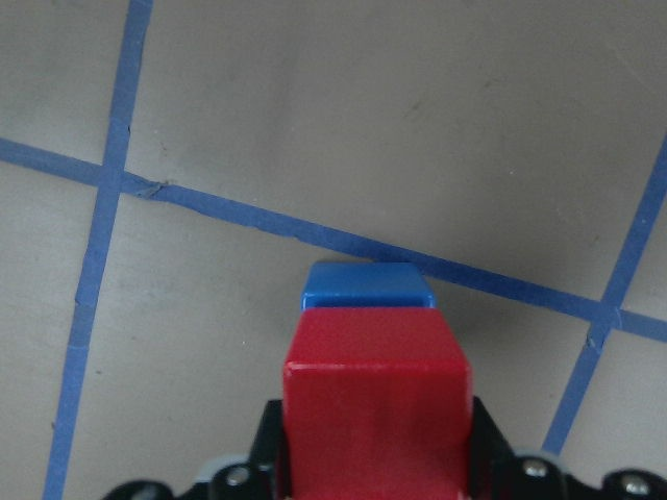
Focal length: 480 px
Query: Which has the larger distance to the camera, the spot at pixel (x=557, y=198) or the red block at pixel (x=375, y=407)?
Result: the spot at pixel (x=557, y=198)
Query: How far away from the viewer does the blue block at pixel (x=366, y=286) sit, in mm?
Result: 187 mm
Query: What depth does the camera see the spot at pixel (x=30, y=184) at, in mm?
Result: 221 mm
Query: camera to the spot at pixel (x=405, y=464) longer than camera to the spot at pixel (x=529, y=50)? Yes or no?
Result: no
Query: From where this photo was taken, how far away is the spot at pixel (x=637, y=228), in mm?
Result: 220 mm
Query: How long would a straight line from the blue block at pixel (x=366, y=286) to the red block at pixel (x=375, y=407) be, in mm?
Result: 62 mm
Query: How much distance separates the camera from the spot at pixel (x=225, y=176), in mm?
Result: 219 mm
